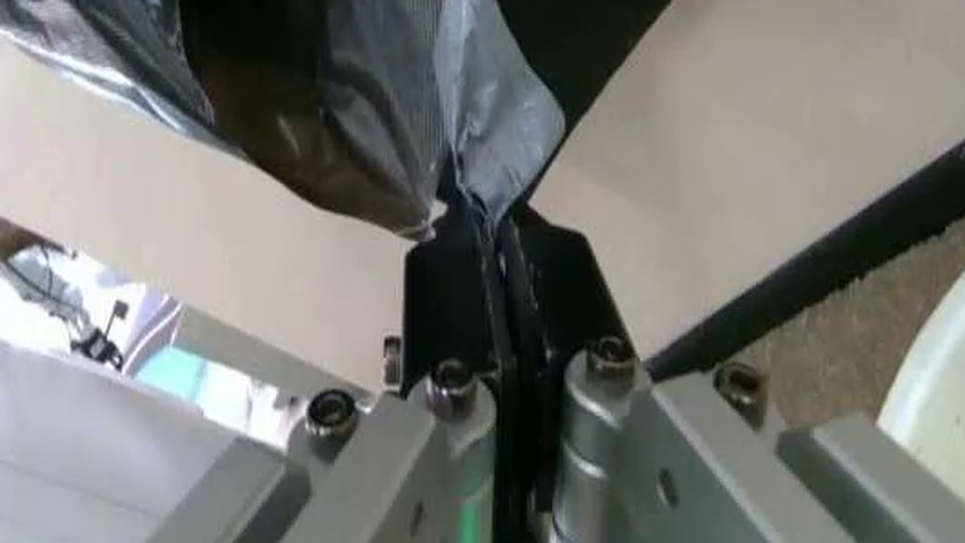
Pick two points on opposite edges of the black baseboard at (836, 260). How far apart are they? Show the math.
True size ≈ 4.6 cm
Edge pixels: (821, 238), (851, 281)
Apparent size = √((851 - 821)² + (281 - 238)²) = 52 px
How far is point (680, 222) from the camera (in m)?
0.50
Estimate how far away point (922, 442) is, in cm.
20.7
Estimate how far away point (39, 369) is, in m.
1.11
